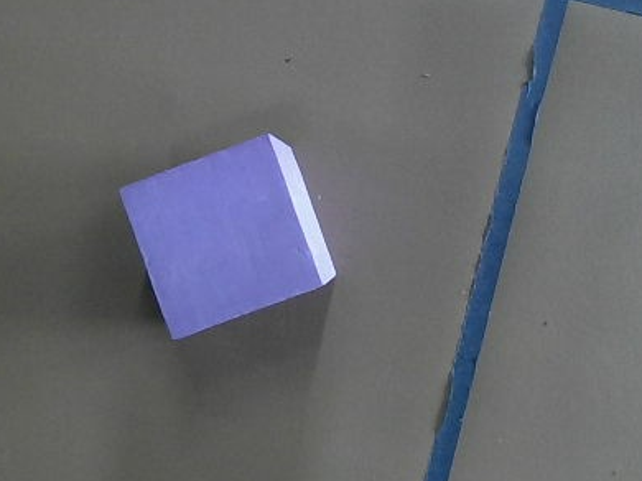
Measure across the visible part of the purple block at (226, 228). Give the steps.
Actual size ≈ 5.8 cm
Edges: (201, 159), (255, 308)
Apparent size = √((255 − 201)² + (308 − 159)²) = 158 px
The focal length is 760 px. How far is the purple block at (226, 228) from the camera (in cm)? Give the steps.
Depth = focal length × actual size ÷ apparent size = 760 × 5.8 ÷ 158 = 27.9 cm
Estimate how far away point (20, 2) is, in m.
0.342
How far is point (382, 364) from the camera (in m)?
0.338
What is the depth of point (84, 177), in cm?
34.2
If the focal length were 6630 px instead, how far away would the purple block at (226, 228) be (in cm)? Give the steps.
Depth = focal length × actual size ÷ apparent size = 6630 × 5.8 ÷ 158 = 243.4 cm
